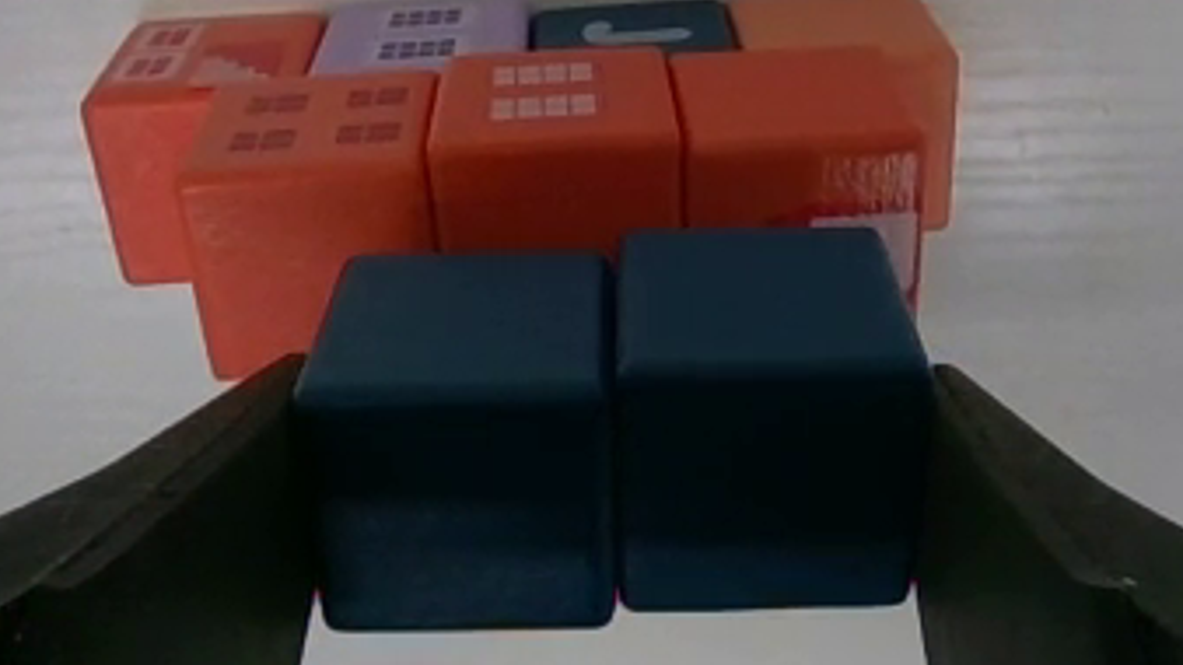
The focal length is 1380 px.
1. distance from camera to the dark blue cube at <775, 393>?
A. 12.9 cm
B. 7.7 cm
A
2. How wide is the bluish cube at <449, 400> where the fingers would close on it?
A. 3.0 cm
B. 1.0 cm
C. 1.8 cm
A
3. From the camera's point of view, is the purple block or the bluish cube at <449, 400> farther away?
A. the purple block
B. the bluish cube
A
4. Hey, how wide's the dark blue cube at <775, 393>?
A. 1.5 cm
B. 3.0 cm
B
